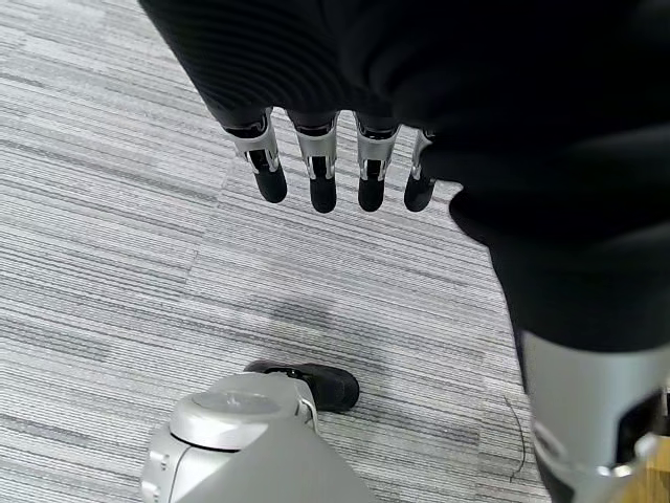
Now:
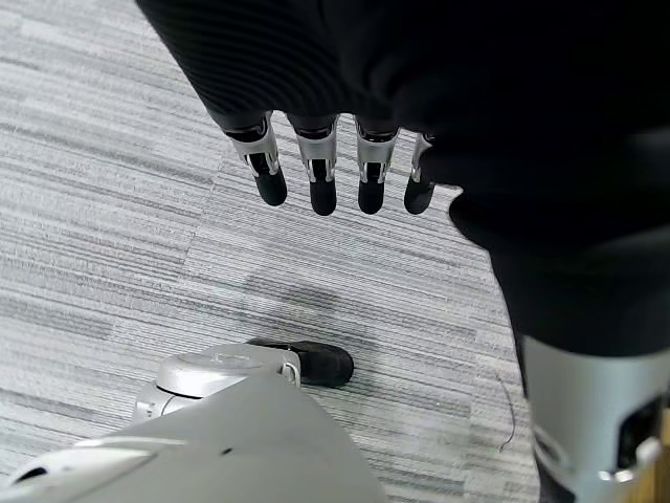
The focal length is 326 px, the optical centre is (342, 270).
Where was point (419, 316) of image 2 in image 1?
[426, 338]
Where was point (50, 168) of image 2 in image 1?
[52, 185]
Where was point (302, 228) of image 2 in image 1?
[306, 246]
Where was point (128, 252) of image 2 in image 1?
[129, 270]
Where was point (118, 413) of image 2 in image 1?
[115, 439]
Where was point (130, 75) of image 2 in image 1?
[135, 93]
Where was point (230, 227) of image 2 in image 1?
[234, 246]
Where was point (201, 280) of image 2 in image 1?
[203, 299]
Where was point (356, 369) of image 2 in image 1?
[362, 393]
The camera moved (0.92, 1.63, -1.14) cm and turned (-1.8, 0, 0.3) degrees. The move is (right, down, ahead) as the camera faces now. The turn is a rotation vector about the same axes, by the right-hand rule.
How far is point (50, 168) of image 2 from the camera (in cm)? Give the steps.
Same point in image 1: (52, 185)
Lens distortion: small
With the camera's turn undone = (52, 185) rotated by (1.8, 0, -0.3) degrees = (49, 176)
Shift in y = 176 − 168 = 8 px, too small to triangulate
Estimated depth ≈ 55.6 cm
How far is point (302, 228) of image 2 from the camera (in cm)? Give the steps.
Same point in image 1: (306, 246)
Lens distortion: small
With the camera's turn undone = (306, 246) rotated by (1.8, 0, -0.3) degrees = (306, 236)
Shift in y = 236 − 228 = 8 px, too small to triangulate
Estimated depth ≈ 59.3 cm
